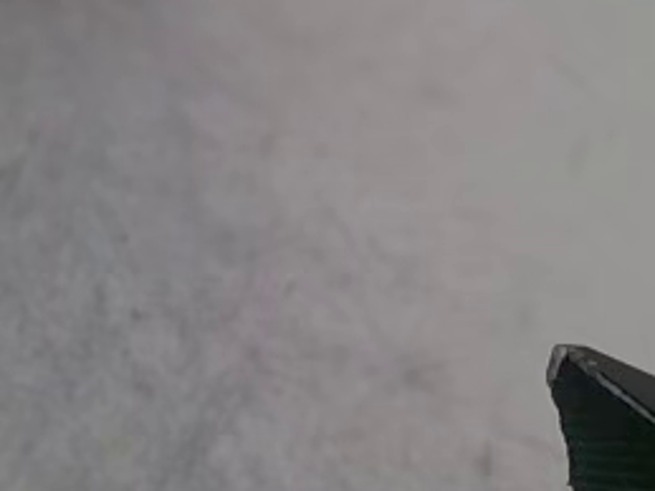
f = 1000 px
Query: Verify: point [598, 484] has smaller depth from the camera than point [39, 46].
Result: Yes.
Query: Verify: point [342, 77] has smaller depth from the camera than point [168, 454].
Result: No.
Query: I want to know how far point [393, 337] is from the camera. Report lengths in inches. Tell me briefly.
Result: 8.0 inches or so.
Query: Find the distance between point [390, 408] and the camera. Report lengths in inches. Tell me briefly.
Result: 7.8 inches from the camera.
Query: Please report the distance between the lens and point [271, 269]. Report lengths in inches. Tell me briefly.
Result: Depth: 7.8 inches.
